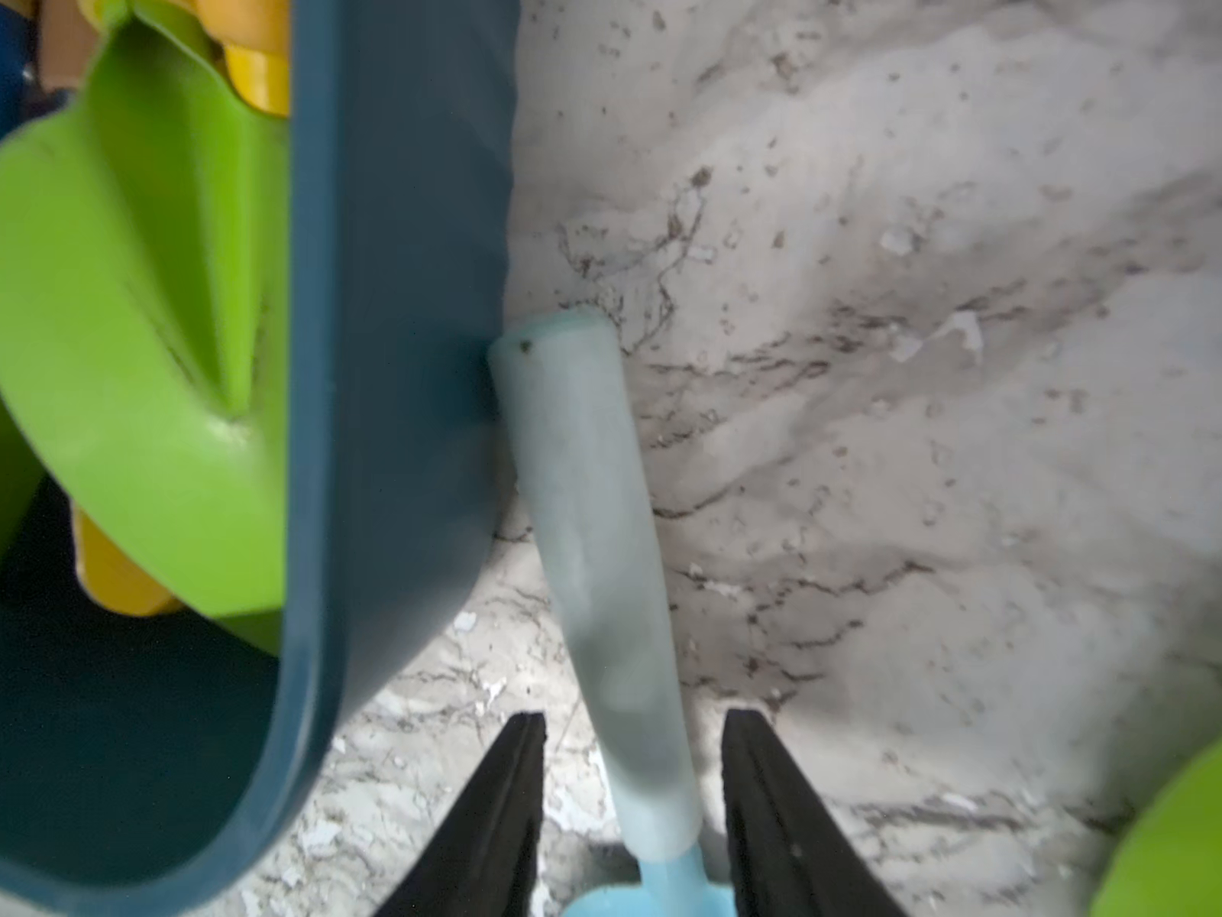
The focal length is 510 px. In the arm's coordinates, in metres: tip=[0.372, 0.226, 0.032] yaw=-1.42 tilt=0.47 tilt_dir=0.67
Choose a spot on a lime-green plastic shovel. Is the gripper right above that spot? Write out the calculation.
Lime-green plastic shovel: at (125, 303)
Where the gripper would land: (630, 730)
Error right in the image: about -0.072 m
Error up in the image: about 0.073 m
Image right, in the arm's axes = (cos(yaw), sin(yaw)) = (cos(-1.42), sin(-1.42)) = (0.150, -0.989)
Image up, in the arm's axes = (-sin(yaw), cos(yaw)) = (0.989, 0.150)
Move = error right * image right + error up * image up = -0.072 * (0.150, -0.989) + 0.073 * (0.989, 0.150) = (0.061, 0.082) m
New position = tip + move = (0.372, 0.226) + (0.061, 0.082) = (0.433, 0.308) m
Distance to move = sqrt(0.061^2 + 0.082^2) = 0.102 m
Lined up (within 0.02 m)? 0.102 >= 0.02, so no
